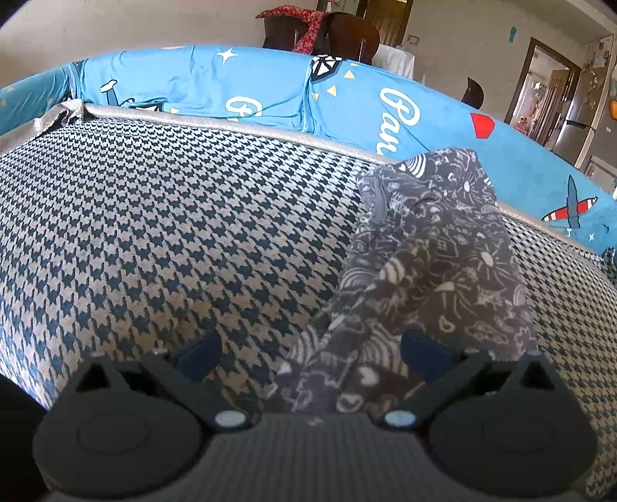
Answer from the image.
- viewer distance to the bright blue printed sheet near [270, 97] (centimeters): 47.6
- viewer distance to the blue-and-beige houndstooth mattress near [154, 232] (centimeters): 25.8
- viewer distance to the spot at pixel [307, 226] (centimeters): 31.2
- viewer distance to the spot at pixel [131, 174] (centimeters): 33.0
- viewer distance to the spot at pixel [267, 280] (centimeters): 24.2
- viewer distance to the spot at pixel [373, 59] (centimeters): 150.8
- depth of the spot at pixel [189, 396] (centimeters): 6.7
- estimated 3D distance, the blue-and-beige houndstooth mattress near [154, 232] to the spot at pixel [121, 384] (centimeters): 23.3
